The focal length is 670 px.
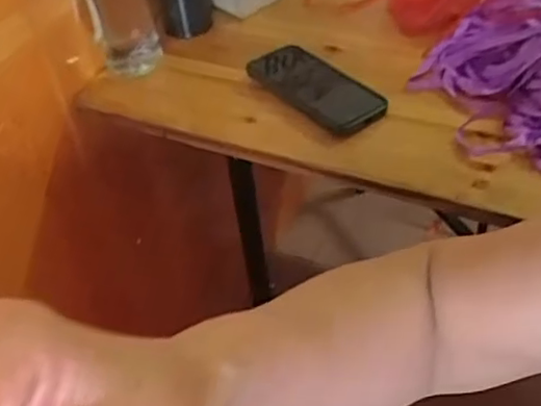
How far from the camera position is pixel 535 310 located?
1.085ft

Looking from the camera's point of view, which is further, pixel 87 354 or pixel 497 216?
pixel 497 216

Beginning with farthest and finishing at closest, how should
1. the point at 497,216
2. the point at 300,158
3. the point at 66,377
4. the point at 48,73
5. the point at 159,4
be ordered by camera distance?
1. the point at 159,4
2. the point at 48,73
3. the point at 300,158
4. the point at 497,216
5. the point at 66,377

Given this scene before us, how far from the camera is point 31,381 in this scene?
193mm

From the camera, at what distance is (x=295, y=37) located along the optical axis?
848 mm

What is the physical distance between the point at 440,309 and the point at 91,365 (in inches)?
8.50

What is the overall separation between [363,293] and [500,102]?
0.429 metres

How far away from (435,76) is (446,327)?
0.430m

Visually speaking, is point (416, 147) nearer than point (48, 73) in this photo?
Yes

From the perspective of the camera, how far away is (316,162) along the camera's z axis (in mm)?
678

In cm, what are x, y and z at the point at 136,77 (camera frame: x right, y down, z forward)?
(-16.0, -15.0, 80.5)

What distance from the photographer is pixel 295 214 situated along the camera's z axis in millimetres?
1603

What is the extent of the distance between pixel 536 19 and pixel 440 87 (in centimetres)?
13.3

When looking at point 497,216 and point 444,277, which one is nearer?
point 444,277

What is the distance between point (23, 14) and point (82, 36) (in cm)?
8.7

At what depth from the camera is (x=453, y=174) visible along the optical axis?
64.6cm

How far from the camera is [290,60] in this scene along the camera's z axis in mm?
1014

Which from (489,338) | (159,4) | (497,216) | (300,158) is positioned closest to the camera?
(489,338)

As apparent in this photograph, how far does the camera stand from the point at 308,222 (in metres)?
1.628

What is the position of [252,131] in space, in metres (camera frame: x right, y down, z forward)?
(-0.019, -0.076, 0.717)

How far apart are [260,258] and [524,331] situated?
757 mm

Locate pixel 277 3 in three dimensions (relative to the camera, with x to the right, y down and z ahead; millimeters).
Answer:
(9, -262, 874)

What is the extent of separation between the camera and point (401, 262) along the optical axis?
394mm
